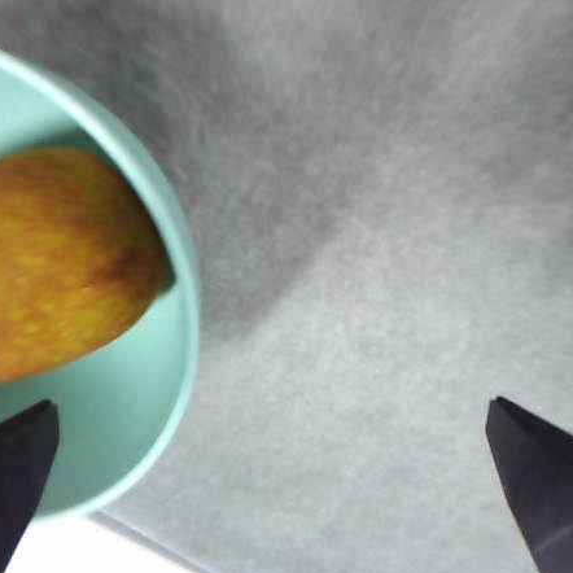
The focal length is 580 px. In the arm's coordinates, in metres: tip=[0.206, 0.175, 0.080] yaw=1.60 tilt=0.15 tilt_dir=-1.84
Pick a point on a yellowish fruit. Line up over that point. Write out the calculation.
Yellowish fruit: pixel (23, 267)
Spot straight below the gripper: (303, 311)
Gap right in the picture ≈ -0.062 m
Gap up in the picture ≈ 0.025 m
Picture right, in the arm's axes = (cos(yaw), sin(yaw)) = (cos(1.60), sin(1.60)) = (-0.029, 1.000)
Picture up, in the arm's axes = (-sin(yaw), cos(yaw)) = (-1.000, -0.029)
Move = gap right × picture right + gap up × picture up = -0.062 × (-0.029, 1.000) + 0.025 × (-1.000, -0.029) = (-0.023, -0.063) m
Target = tip + move = (0.206, 0.175) + (-0.023, -0.063) = (0.183, 0.112) m
Distance to move = √((-0.023)² + (-0.063)²) = 0.067 m
Already lined up (within 0.02 m)? 0.067 ≥ 0.02, so no
